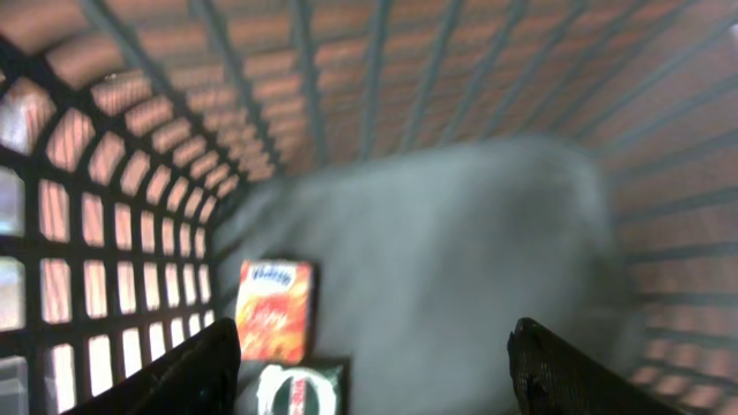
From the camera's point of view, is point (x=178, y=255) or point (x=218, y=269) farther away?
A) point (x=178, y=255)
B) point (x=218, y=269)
B
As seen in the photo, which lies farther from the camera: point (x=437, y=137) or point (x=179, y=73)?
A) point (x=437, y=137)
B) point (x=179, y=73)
A
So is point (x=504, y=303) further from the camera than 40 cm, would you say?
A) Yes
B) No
B
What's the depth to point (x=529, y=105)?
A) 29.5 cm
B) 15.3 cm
A
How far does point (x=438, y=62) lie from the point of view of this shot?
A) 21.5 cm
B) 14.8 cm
A
